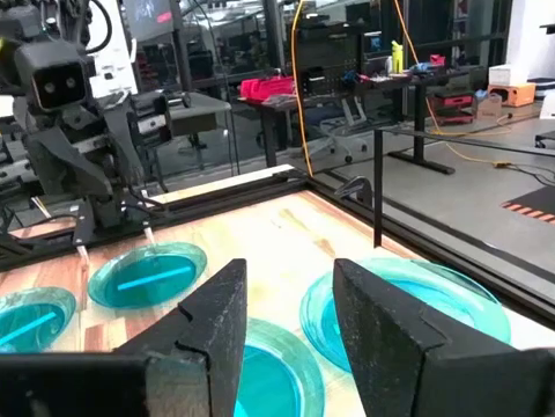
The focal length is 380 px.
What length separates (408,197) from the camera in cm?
281.5

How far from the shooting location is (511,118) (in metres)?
4.165

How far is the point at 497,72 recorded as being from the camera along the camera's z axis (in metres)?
4.548

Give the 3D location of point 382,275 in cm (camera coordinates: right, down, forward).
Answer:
(10.3, 6.6, 38.1)

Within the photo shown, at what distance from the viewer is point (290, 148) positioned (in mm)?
3485

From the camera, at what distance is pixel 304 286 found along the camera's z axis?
459 millimetres

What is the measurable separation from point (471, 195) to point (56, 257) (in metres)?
2.772

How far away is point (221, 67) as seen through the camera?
334.1 cm

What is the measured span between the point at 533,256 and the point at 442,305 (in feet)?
6.653

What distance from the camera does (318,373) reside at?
10.89 inches

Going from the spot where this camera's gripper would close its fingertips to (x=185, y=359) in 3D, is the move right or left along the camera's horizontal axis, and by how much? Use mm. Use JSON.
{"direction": "left", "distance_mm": 17}

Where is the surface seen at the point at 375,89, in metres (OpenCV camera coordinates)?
(0.646, -0.789, 2.549)

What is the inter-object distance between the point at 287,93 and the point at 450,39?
2.584 m

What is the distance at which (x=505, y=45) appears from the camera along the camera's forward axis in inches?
179.51

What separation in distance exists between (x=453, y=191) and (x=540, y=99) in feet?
9.340

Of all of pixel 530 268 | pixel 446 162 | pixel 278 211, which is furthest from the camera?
pixel 446 162

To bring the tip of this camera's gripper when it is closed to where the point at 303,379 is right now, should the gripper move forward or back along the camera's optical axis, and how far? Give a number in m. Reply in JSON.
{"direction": "forward", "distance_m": 0.161}

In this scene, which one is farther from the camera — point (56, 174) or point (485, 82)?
point (485, 82)

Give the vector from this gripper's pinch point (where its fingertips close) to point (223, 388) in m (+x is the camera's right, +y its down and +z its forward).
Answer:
(-0.015, 0.015, -0.040)

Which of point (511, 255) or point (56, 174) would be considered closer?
point (56, 174)

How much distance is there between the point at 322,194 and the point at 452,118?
4.262 meters

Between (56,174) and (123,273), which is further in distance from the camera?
(123,273)

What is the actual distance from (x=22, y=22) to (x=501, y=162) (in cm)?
358.2

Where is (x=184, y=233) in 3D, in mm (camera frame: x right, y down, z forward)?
(-156, 42, 624)

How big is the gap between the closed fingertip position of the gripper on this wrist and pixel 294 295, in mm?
345

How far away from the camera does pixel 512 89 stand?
450.4cm

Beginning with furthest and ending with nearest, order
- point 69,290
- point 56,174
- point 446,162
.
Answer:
1. point 446,162
2. point 69,290
3. point 56,174
